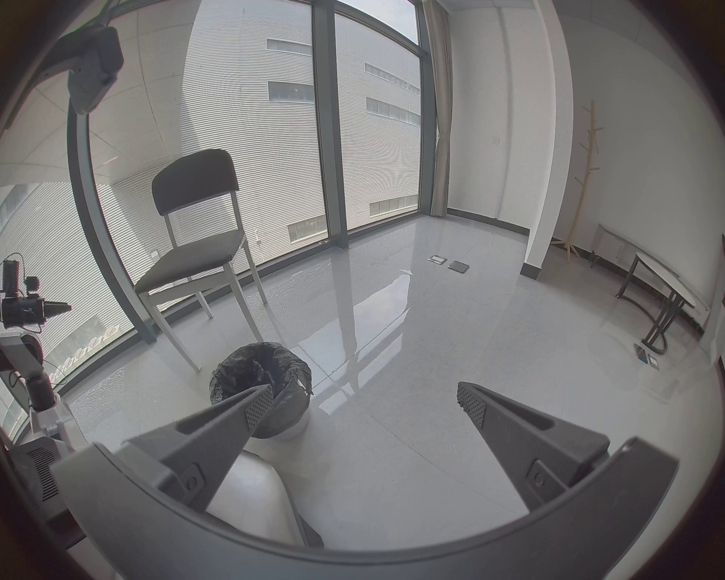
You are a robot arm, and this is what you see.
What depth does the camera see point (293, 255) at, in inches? 54.5 in
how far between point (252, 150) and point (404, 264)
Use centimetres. 124.1 cm
